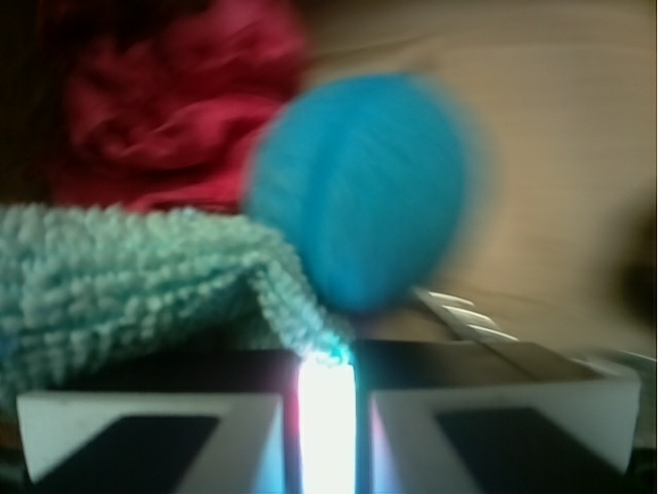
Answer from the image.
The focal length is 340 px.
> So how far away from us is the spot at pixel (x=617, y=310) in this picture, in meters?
0.070 m
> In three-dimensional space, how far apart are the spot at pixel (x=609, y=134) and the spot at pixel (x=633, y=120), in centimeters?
0.8 cm
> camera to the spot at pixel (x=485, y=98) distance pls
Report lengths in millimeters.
84 mm
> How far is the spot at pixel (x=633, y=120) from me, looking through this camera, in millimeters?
74 mm
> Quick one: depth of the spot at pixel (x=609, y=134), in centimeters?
7.5 cm
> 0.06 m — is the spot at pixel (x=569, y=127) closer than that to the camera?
Nope
